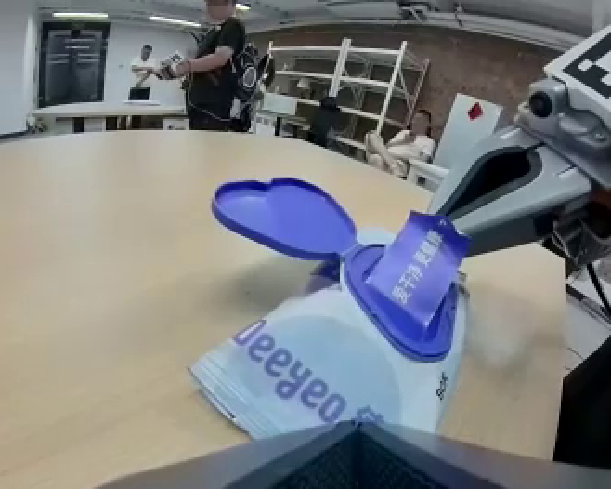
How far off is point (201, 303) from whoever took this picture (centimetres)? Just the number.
19.8

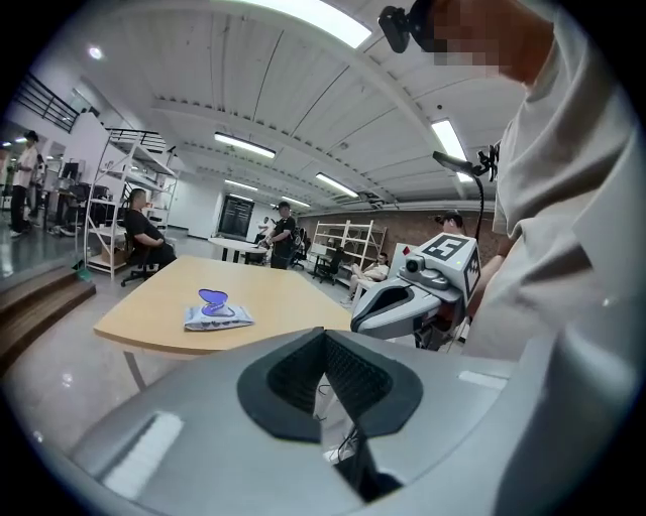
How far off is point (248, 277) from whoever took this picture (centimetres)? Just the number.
96.9

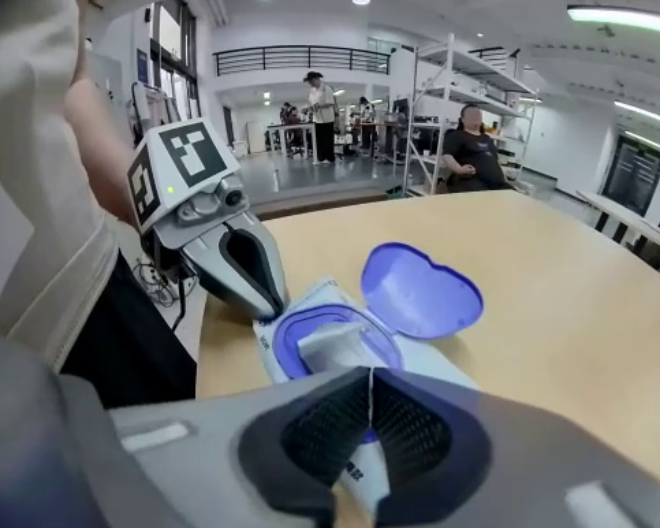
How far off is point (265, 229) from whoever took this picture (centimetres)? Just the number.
24.3

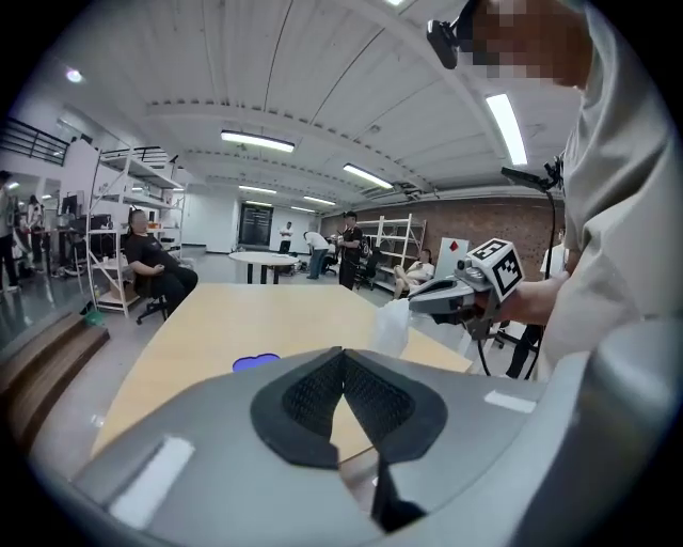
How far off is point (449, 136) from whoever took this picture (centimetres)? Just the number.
167.6

